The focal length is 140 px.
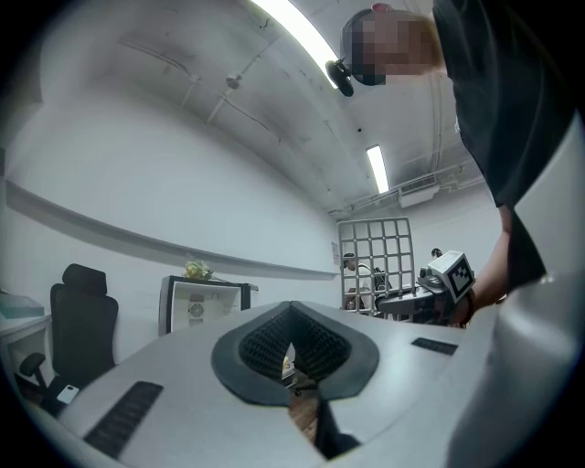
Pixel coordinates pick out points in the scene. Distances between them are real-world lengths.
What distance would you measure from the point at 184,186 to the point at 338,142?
7.778 feet

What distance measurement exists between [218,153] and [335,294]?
3410 mm

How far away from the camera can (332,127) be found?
5.988ft

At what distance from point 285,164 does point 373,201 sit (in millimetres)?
2468

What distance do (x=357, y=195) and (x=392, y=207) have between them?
46.73 inches

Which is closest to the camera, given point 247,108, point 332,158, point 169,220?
point 169,220

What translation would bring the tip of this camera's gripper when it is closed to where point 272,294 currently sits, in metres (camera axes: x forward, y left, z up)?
(1.608, 0.248, -0.752)

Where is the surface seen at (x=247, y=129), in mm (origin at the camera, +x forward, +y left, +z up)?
(1694, 643, 1534)

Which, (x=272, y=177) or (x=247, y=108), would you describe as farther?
(x=272, y=177)

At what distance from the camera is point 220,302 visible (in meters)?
0.825

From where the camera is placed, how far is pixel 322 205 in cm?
342.8

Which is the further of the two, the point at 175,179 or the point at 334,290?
the point at 334,290

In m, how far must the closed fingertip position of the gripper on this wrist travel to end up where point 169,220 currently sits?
1.329

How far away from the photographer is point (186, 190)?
1101 mm

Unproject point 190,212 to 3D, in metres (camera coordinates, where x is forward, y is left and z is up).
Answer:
(1.101, 0.925, 0.195)

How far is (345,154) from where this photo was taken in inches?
89.20

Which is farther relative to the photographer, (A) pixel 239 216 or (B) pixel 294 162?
(B) pixel 294 162

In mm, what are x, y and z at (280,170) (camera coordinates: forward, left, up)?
(2438, 204, 1182)

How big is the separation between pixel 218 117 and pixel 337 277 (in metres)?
3.877

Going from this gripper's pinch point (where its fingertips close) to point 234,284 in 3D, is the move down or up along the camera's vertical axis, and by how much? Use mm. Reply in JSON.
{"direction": "down", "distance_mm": 246}

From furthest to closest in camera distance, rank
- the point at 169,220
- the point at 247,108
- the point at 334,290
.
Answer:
the point at 334,290, the point at 247,108, the point at 169,220

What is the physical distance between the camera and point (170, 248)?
98.5cm

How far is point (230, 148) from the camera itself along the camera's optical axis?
5.453 feet

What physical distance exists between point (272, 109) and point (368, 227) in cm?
224.8

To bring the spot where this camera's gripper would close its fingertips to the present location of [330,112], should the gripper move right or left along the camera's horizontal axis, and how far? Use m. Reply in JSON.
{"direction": "right", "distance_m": 0.572}

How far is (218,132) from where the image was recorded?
5.074ft

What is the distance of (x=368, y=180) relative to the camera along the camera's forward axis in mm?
2800
